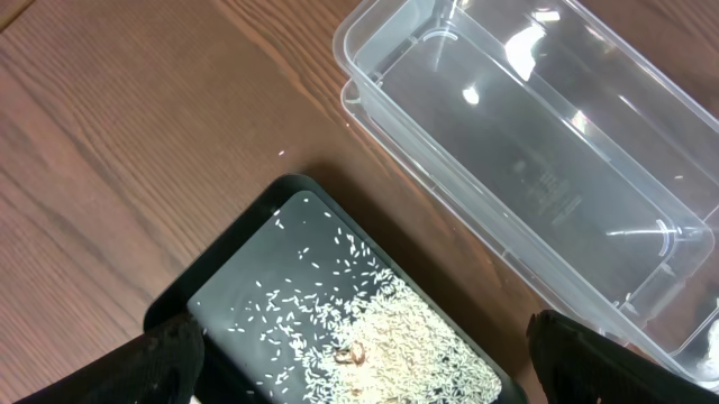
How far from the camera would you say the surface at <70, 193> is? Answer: 350 mm
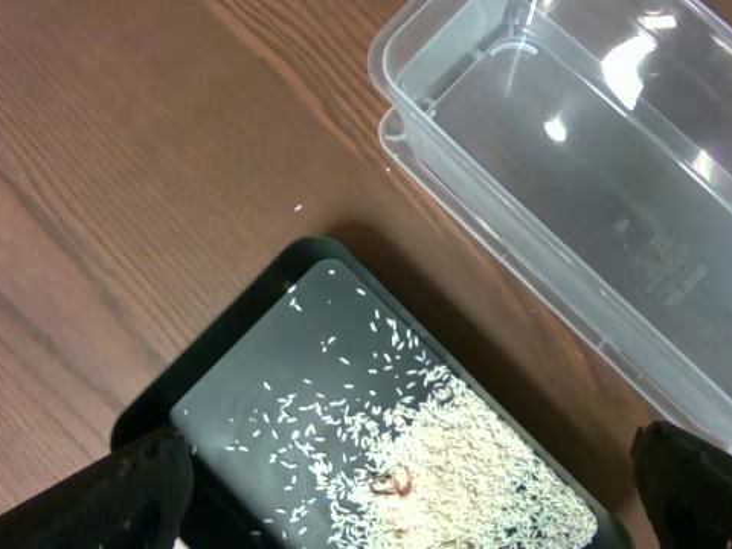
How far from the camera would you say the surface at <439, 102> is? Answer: 338 mm
